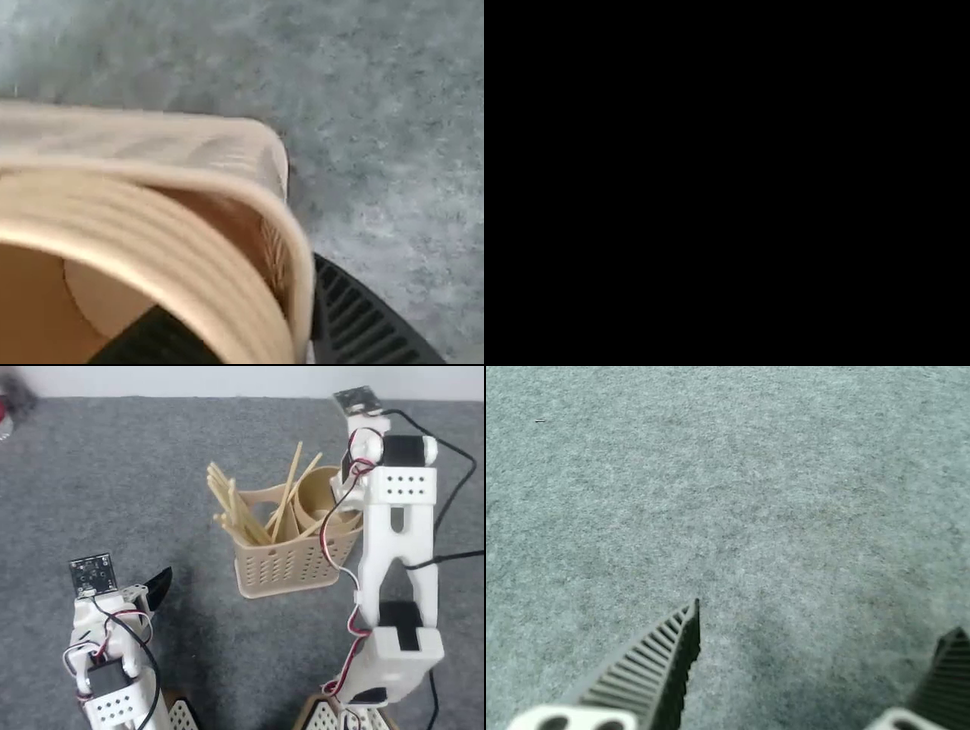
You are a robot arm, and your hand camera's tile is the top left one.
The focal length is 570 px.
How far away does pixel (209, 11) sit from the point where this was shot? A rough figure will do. 24 centimetres
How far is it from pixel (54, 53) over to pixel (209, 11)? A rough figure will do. 7 centimetres
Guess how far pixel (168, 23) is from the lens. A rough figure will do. 25 centimetres
